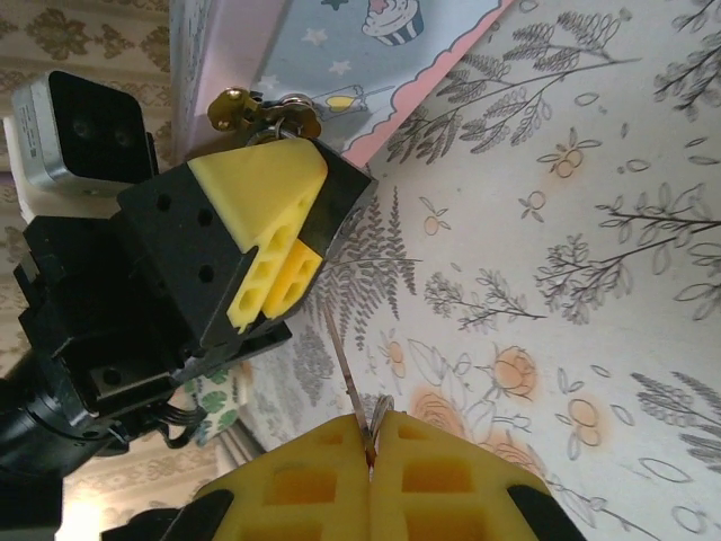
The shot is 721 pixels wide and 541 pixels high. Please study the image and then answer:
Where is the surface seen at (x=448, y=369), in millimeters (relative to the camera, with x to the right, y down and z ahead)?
(35, 40, 179)

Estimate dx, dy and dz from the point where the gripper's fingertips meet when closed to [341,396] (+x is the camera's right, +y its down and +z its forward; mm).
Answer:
(-15, 42, 177)

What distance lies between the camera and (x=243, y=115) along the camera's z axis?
0.147 m

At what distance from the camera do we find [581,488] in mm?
130

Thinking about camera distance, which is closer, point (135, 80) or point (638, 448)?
point (638, 448)

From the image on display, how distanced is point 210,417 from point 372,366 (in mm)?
278

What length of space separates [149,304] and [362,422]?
10.3 centimetres

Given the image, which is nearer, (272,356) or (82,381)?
(82,381)

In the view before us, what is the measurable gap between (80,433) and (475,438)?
0.528 ft

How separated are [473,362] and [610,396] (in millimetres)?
53

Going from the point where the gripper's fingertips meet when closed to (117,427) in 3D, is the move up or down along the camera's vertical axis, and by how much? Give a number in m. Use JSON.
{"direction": "down", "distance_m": 0.028}

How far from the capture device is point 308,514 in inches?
2.30

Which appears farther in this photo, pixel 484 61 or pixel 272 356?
pixel 272 356

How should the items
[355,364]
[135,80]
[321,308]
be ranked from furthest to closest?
[135,80]
[321,308]
[355,364]

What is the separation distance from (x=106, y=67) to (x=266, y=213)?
66.2 centimetres

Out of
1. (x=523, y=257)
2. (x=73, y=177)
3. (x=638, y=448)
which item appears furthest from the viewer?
(x=73, y=177)

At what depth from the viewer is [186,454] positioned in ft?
2.234

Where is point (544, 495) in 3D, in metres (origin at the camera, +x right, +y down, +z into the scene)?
(0.025, 0.031, 0.060)

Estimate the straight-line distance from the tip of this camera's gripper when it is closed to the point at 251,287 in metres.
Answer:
0.069

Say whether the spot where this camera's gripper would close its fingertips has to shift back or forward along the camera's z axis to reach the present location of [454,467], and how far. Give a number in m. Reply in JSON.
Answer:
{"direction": "back", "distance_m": 0.023}

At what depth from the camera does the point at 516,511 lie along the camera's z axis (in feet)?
0.187

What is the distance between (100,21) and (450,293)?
709 millimetres

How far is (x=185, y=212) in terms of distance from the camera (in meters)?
0.136

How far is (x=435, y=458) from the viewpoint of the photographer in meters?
0.071

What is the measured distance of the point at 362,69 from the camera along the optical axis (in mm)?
140

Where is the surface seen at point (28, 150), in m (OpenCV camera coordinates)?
(-0.124, -0.044, 0.160)

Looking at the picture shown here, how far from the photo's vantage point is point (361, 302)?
0.238m
